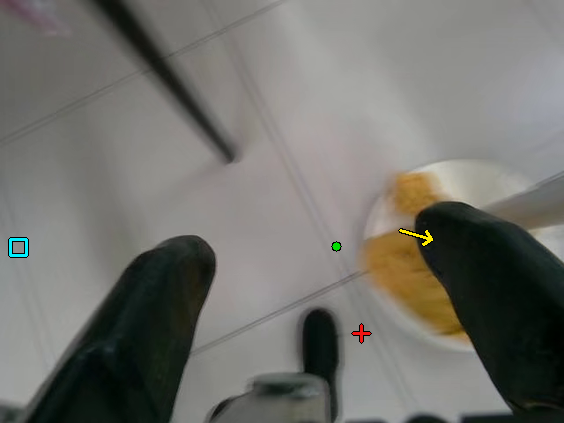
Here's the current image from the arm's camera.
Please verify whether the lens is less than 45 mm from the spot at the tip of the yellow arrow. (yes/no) No
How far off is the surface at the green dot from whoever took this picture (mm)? Around 644 mm
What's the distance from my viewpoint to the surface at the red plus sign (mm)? Around 629 mm
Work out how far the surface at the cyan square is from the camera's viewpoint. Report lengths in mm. Around 716 mm
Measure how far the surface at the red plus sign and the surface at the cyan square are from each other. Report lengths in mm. Around 666 mm
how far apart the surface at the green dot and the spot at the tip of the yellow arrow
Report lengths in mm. Around 551 mm
